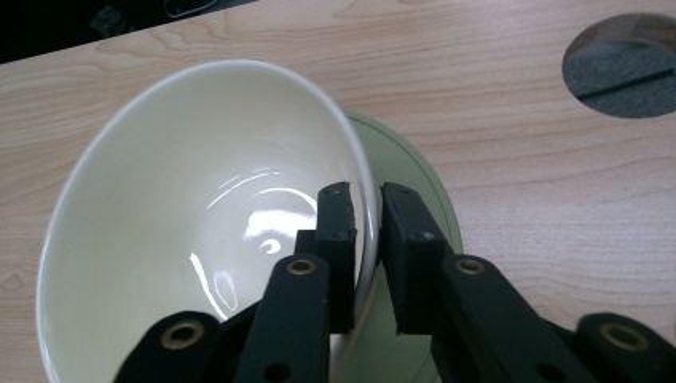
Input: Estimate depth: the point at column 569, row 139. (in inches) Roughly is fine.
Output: 6 inches
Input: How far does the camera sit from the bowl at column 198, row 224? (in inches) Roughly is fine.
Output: 7 inches
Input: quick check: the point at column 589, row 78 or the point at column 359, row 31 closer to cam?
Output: the point at column 589, row 78
